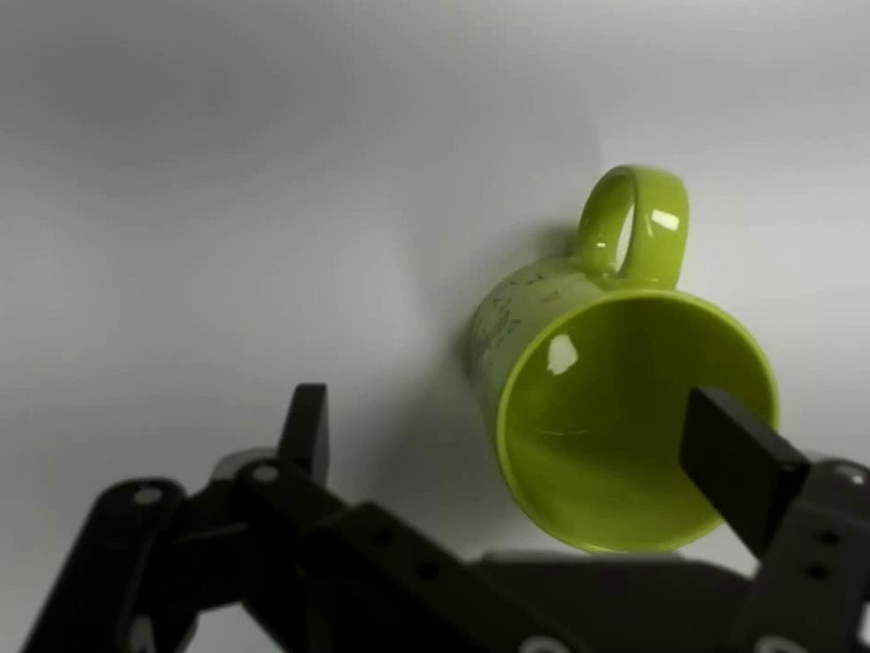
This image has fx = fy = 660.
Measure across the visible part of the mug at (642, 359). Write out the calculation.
Actual size ≈ 7.6 cm
Edge pixels: (493, 432), (731, 317)
Size in pixels = √((731 - 493)² + (432 - 317)²) = 264 px
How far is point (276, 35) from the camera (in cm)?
26.7
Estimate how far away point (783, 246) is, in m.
0.282
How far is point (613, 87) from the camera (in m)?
0.269
